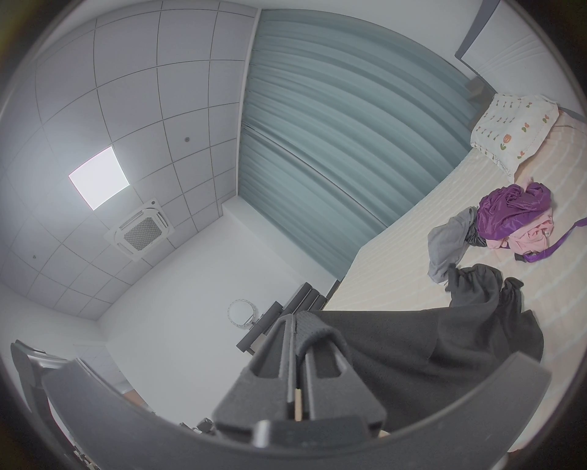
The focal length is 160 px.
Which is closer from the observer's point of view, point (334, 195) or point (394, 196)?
point (394, 196)

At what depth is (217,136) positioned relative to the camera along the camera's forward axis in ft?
6.479

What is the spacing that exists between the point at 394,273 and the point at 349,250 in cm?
162.7

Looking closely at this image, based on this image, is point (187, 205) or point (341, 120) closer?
point (341, 120)

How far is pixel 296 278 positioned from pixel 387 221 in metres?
1.983

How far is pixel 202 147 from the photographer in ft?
6.270

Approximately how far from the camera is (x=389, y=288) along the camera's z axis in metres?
0.734

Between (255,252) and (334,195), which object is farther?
(255,252)

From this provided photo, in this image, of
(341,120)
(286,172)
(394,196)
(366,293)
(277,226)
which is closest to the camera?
(366,293)

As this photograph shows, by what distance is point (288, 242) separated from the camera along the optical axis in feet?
10.350

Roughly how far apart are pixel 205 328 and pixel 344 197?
10.138 feet

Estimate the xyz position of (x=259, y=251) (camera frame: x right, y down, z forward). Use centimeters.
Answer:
(-70.0, 33.9, 328.6)

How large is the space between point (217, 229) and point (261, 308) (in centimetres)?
192.3

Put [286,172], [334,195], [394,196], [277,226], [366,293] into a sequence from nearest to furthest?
[366,293] < [394,196] < [334,195] < [286,172] < [277,226]

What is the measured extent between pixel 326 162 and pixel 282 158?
2.225ft

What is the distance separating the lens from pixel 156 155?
1408 millimetres

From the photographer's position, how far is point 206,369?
2019 mm

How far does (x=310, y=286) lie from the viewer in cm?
287.5

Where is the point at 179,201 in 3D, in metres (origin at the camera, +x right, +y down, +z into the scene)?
(-1.850, -0.541, 2.202)

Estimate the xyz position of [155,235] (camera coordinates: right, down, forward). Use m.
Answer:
(-2.298, 0.004, 2.131)

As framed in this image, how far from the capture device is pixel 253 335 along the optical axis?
7.285ft

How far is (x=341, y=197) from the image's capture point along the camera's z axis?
192.1 centimetres

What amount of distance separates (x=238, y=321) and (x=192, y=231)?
6.580 feet
